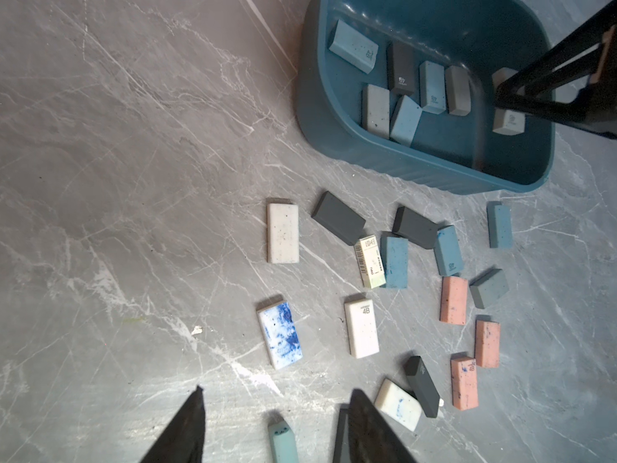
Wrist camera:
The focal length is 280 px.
[INFO] the loose erasers at 363,335 from gripper fingertips: 0.16 meters
